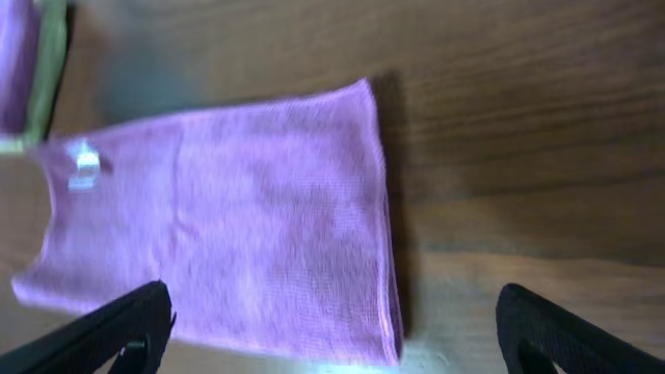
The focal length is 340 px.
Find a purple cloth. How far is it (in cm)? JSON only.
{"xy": [232, 209], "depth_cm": 22.1}
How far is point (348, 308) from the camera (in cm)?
17.8
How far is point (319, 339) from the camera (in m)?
0.181
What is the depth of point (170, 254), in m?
0.235
